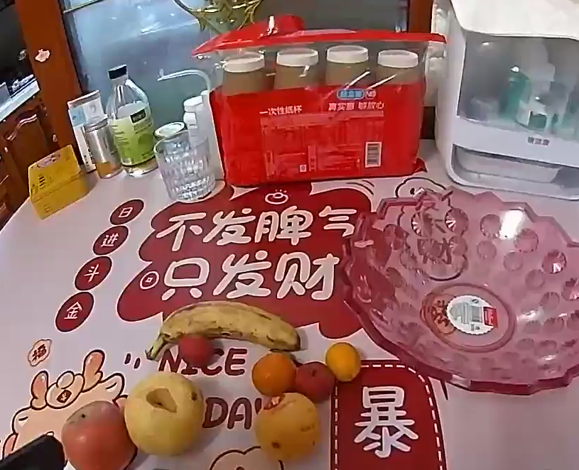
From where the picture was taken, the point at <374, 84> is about 0.554 metres away.
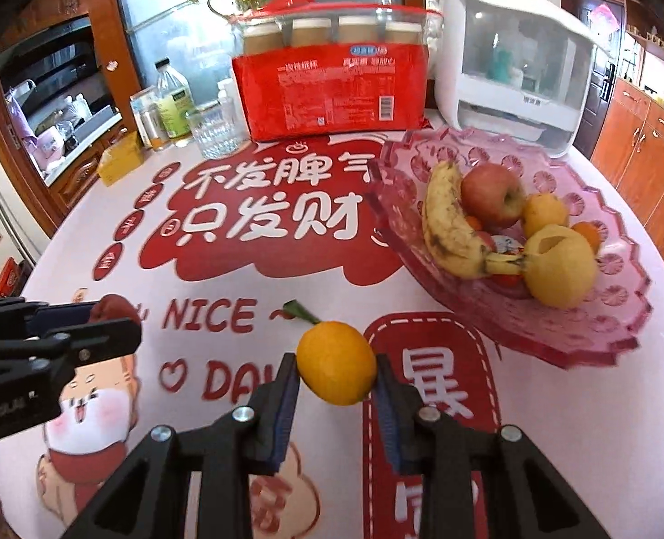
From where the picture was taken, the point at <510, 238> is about 0.240 metres away.
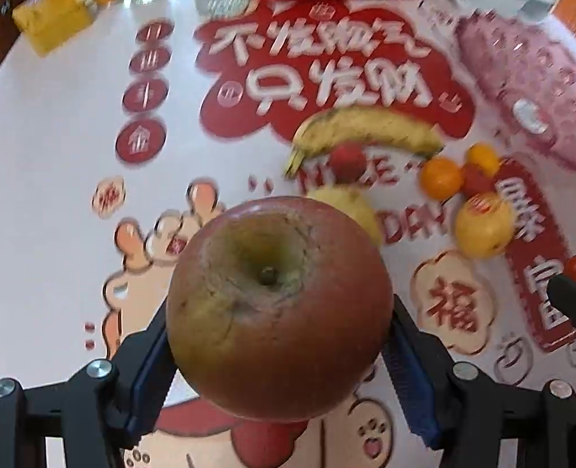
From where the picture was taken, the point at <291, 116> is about 0.339 metres away.
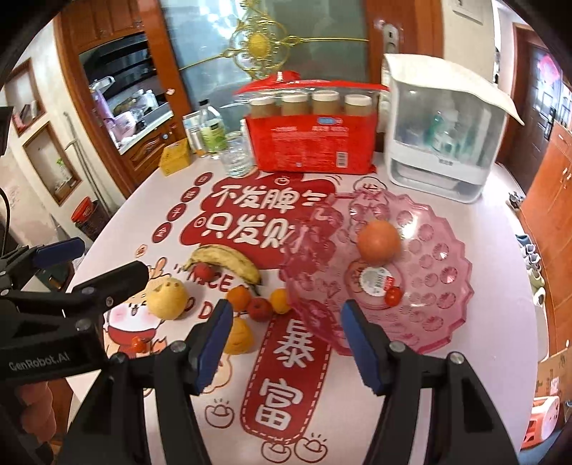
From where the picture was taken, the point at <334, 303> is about 0.296 metres away.
